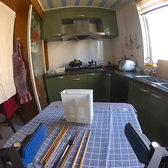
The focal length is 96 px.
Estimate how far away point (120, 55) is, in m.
2.01
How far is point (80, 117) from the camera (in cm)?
44.9
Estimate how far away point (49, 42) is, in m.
2.02
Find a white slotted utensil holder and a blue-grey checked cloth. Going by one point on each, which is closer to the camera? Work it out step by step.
White slotted utensil holder: pixel (78, 106), depth ≈ 42.5 cm
Blue-grey checked cloth: pixel (113, 148), depth ≈ 30.3 cm
Compare the depths: 30.3 < 42.5
Answer: blue-grey checked cloth
